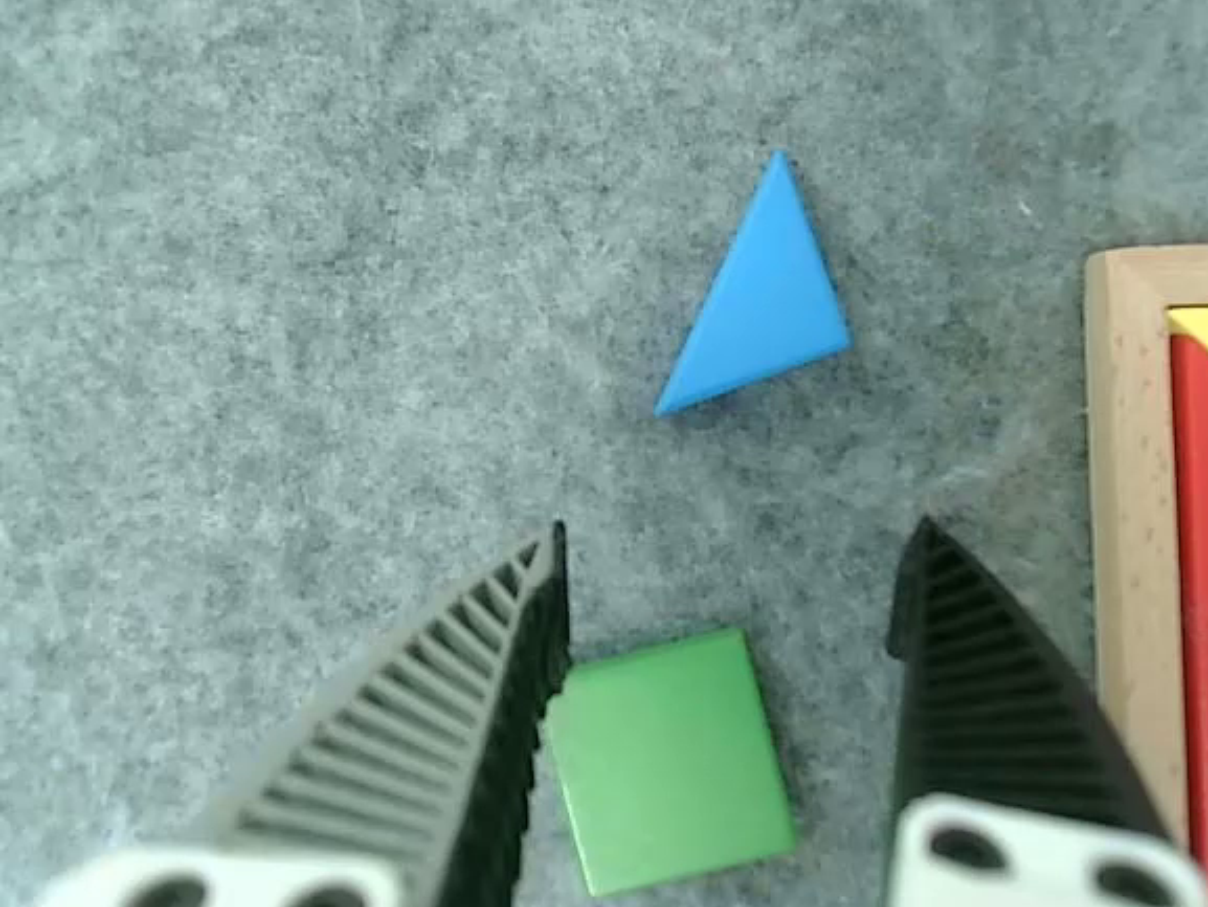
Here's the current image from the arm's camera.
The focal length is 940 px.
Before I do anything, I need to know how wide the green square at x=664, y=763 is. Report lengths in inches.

1.4 inches

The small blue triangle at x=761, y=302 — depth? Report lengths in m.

0.152 meters

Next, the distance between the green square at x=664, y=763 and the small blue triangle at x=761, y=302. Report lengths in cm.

7.6 centimeters

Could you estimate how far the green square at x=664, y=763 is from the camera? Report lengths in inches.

6.0 inches

